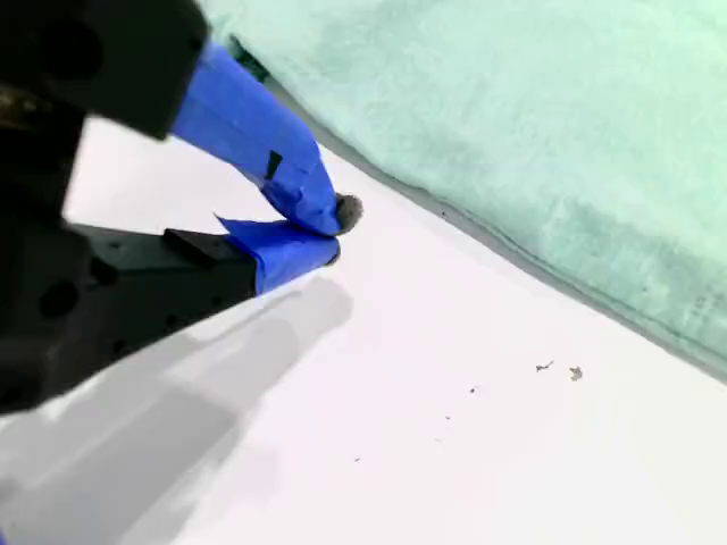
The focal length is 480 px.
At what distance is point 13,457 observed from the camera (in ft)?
0.486

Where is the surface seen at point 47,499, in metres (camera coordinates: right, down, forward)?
(-0.095, 0.072, 0.139)

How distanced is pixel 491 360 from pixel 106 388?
11.9 centimetres

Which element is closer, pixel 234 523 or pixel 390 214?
pixel 234 523

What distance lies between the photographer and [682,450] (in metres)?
0.115

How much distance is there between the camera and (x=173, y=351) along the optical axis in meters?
0.157

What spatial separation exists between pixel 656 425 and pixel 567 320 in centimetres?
3.4

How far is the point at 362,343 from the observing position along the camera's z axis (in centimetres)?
14.7

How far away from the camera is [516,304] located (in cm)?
14.5

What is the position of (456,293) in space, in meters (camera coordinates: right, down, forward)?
(0.021, 0.011, 0.151)

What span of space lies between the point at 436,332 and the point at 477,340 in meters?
0.012

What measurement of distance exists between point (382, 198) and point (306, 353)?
6.9cm

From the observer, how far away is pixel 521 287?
5.82 inches

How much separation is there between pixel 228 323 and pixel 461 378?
77 millimetres

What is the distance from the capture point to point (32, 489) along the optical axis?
141 mm

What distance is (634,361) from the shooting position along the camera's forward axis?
130mm

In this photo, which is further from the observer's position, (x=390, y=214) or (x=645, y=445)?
(x=390, y=214)

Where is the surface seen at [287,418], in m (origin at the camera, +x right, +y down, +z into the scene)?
(-0.028, 0.048, 0.138)

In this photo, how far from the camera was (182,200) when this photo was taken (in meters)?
0.198

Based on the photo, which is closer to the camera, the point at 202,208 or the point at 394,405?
the point at 394,405

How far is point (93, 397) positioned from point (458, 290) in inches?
4.66
